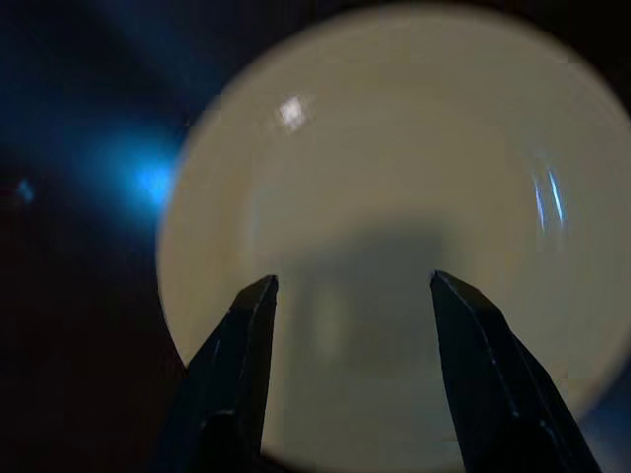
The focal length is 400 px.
How much is the distance from the surface at column 452, row 239 to the surface at column 604, row 129 in cm? 7.1 centimeters
How much is the distance from the surface at column 255, row 369 to the surface at column 205, row 416 in cm? 1.8 centimeters
How much is the distance from the surface at column 247, row 200 to the surface at column 583, row 180 in cm? 14.2 centimeters
The surface at column 604, row 129 is it farther from camera than the surface at column 255, row 369? yep
For this image, determine the depth of the surface at column 445, row 377. (in cm) 9.7 centimeters
Compute the depth of the surface at column 452, row 239 in camera coordinates. (in cm) 16.8 centimeters
How far from the camera would you say the surface at column 583, row 180 is in cm? 15.8 centimeters
From the camera, how far is the surface at column 205, row 416 in cm? 6.5 centimeters
